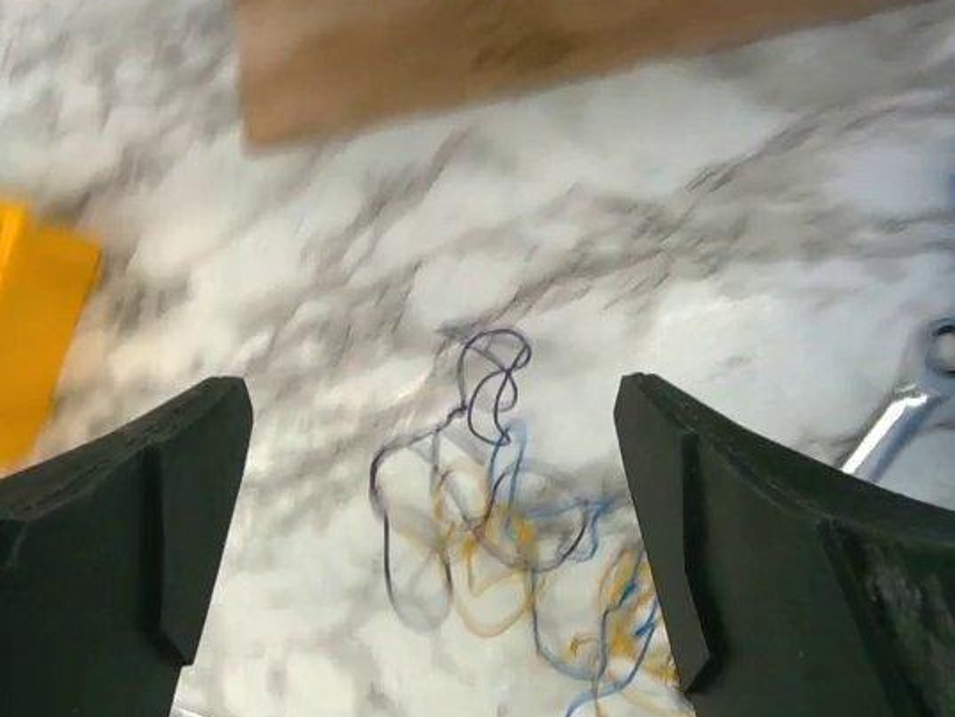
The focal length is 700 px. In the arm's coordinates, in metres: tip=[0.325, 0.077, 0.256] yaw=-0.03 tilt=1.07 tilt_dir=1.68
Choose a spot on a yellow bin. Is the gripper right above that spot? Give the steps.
Yellow bin: pixel (6, 328)
Going straight down, the gripper lands at: (559, 410)
Offset right in the image ≈ -0.308 m
Offset up in the image ≈ 0.049 m
Image right, in the arm's axes = (cos(yaw), sin(yaw)) = (cos(-0.03), sin(-0.03)) = (1.000, -0.030)
Image up, in the arm's axes = (-sin(yaw), cos(yaw)) = (0.030, 1.000)
Move = offset right · image right + offset up · image up = -0.308 · (1.000, -0.030) + 0.049 · (0.030, 1.000) = (-0.307, 0.058) m
Goal = tip + move = (0.325, 0.077) + (-0.307, 0.058) = (0.018, 0.135) m
Distance to move = √((-0.307)² + 0.058²) = 0.312 m
Lined up (within 0.02 m)? 0.312 ≥ 0.02, so no
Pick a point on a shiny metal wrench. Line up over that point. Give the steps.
Shiny metal wrench: pixel (946, 356)
Going straight down, the gripper lands at: (559, 410)
Offset right in the image ≈ 0.189 m
Offset up in the image ≈ 0.023 m
Image right, in the arm's axes = (cos(yaw), sin(yaw)) = (cos(-0.03), sin(-0.03)) = (1.000, -0.030)
Image up, in the arm's axes = (-sin(yaw), cos(yaw)) = (0.030, 1.000)
Move = offset right · image right + offset up · image up = 0.189 · (1.000, -0.030) + 0.023 · (0.030, 1.000) = (0.190, 0.017) m
Goal = tip + move = (0.325, 0.077) + (0.190, 0.017) = (0.515, 0.094) m
Distance to move = √(0.190² + 0.017²) = 0.191 m
Already lined up (within 0.02 m)? 0.191 ≥ 0.02, so no
